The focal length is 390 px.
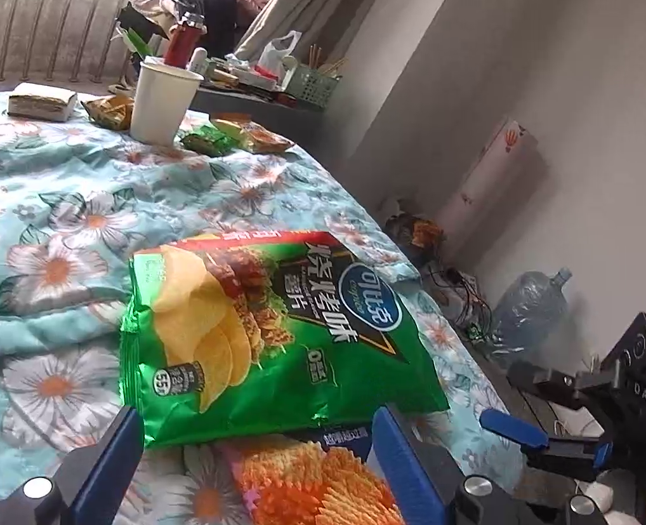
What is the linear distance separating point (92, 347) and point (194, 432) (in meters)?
0.08

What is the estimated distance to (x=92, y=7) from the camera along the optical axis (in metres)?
1.52

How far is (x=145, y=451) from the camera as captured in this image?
0.524 feet

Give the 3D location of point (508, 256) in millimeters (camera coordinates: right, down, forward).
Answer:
(859, -51, 1660)

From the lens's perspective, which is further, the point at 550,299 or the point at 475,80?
the point at 475,80

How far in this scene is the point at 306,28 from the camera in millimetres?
1344

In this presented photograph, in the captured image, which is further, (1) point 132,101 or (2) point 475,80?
(2) point 475,80

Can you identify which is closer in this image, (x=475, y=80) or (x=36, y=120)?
(x=36, y=120)

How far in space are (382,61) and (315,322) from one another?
136.9 cm

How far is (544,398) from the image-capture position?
20.2cm

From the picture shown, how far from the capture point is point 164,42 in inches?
53.21

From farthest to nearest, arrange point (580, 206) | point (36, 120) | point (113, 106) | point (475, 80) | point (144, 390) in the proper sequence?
1. point (475, 80)
2. point (580, 206)
3. point (113, 106)
4. point (36, 120)
5. point (144, 390)

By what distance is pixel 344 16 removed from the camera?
136.9 cm

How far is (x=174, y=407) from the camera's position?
17.0cm

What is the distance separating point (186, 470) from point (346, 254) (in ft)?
0.64

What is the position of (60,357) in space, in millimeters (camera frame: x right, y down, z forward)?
(-140, 48, 170)

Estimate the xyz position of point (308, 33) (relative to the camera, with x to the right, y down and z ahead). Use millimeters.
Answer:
(-21, -911, 1358)

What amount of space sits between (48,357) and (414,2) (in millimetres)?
1544

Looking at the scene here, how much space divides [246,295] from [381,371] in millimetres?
99

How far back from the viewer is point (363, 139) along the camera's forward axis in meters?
1.43

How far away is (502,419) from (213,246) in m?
0.25

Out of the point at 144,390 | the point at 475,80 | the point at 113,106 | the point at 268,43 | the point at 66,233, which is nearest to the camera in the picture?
the point at 144,390

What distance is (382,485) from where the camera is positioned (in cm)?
19.8
